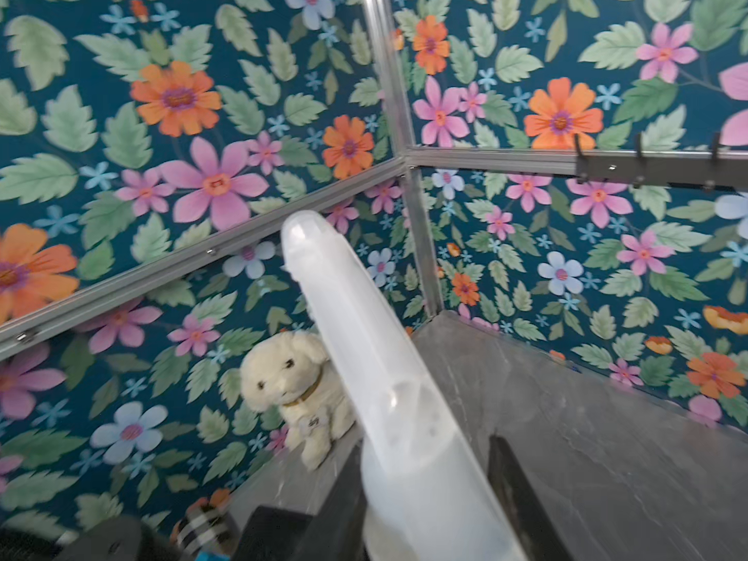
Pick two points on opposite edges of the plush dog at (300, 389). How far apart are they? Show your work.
True size ≈ 22.3 cm
Edge pixels: (257, 344), (343, 435)
Size in the image = √((343 - 257)² + (435 - 344)²) = 125 px
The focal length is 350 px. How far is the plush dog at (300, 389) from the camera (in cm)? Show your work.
Depth = focal length · true size / size in the image = 350 · 22.3 / 125 = 62.4 cm
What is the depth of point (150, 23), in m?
0.440
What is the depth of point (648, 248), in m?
0.536
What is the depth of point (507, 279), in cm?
75.6
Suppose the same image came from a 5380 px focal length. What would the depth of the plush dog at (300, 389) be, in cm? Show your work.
Depth = focal length · true size / size in the image = 5380 · 22.3 / 125 = 959.8 cm
